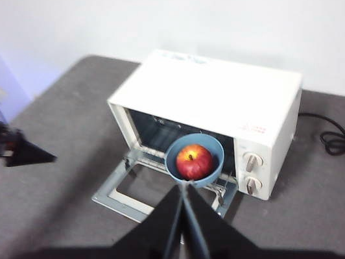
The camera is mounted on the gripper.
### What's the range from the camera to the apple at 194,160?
Somewhere near 55.5 cm.

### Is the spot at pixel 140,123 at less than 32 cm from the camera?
Nope

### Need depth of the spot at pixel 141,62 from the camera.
It's roughly 106.8 cm from the lens.

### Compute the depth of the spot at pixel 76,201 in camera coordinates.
Roughly 71.2 cm from the viewpoint.

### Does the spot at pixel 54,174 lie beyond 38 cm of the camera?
Yep

